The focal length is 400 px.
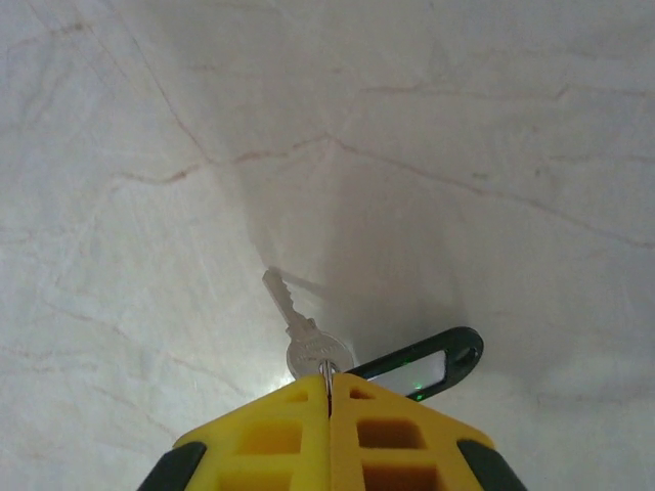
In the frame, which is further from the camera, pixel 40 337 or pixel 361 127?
pixel 40 337

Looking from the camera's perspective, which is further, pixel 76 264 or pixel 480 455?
pixel 76 264

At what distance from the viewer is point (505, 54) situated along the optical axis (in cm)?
10.1

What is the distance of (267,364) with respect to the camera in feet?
0.410

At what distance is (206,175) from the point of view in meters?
0.120

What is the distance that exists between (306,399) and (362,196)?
0.057m

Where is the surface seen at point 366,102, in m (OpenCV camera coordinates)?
(0.012, -0.039, 0.109)

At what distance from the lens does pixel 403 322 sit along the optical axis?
0.115m

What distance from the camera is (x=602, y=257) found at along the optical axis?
10.4cm

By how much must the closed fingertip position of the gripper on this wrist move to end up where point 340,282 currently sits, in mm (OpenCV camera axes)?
(4, -25, 24)

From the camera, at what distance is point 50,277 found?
0.442 ft

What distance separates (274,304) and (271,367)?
21 mm

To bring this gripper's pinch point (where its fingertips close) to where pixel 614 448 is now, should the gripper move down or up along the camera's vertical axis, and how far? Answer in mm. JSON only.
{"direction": "down", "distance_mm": 21}

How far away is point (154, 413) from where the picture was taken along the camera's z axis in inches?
5.31

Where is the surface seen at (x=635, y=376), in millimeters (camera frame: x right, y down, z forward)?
(83, 35, 106)

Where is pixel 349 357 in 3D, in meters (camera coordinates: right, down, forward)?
(0.008, 0.033, 0.118)

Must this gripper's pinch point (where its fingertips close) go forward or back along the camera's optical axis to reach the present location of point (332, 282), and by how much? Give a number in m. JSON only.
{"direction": "forward", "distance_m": 0.025}

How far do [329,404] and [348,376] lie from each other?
13 mm

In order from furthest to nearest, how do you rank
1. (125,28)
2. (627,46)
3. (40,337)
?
(40,337) > (125,28) > (627,46)

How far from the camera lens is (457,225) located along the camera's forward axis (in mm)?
109

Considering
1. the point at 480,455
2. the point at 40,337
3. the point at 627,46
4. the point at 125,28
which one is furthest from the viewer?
the point at 40,337

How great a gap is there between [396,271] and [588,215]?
5.2 cm

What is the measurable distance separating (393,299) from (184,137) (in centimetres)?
7.8

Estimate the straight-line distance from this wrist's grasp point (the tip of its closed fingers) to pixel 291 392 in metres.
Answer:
0.015

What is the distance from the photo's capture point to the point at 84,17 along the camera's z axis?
11.9 centimetres

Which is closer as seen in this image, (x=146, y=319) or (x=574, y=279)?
(x=574, y=279)

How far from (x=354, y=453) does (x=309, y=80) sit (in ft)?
0.303
